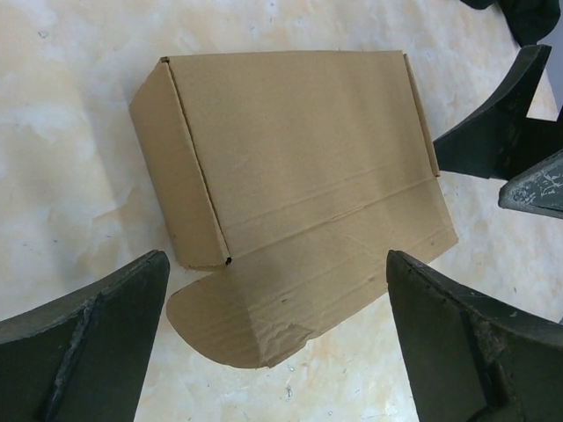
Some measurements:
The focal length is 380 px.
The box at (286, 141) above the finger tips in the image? yes
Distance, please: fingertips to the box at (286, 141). about 2.7 inches
